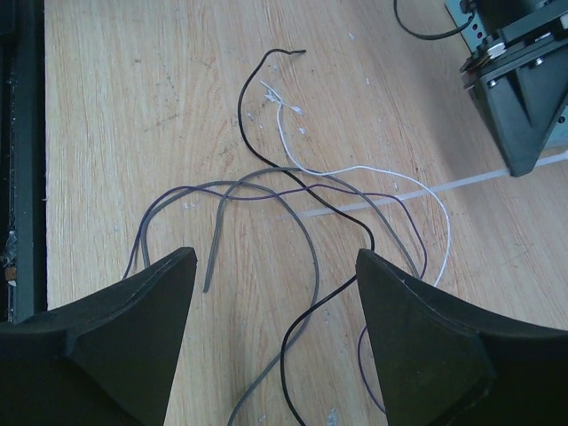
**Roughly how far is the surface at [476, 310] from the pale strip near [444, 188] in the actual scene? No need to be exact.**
About 326 millimeters.

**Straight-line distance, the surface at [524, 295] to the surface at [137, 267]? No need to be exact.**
About 383 millimeters.

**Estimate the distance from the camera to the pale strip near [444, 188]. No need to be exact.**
About 381 millimeters.

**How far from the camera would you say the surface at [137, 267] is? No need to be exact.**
About 234 millimeters.

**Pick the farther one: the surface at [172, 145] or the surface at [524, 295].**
The surface at [524, 295].

